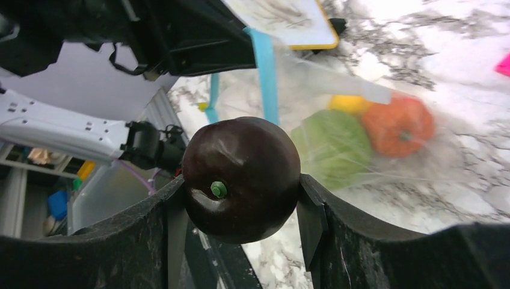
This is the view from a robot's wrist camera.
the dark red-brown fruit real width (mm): 52
